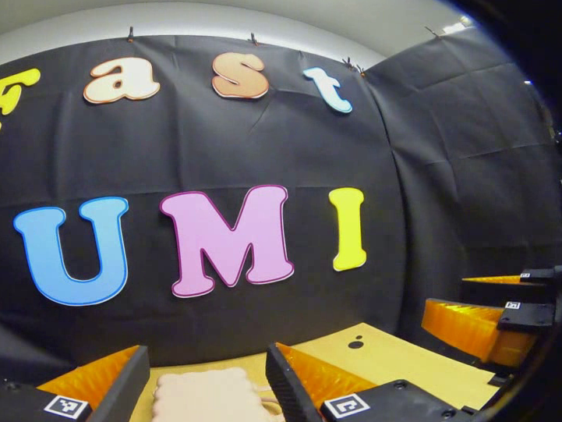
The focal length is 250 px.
So which is further, the spot at x=282, y=103 or the wooden table seen at x=394, y=357?
the spot at x=282, y=103
what is distance between the wooden table seen at x=394, y=357 and the spot at x=48, y=249
A rough figure will do.
1091 millimeters
In this photo, does the spot at x=425, y=189 lie less than 500 millimeters from the point the shot was taken from? Reply YES or NO.
NO
Looking at this photo, would you say the spot at x=48, y=249 is nearer to the camera than the spot at x=277, y=293? Reply YES or NO.
YES
Distance of the spot at x=246, y=107 relative to the spot at x=185, y=76? A rough figure will do.
229 millimeters
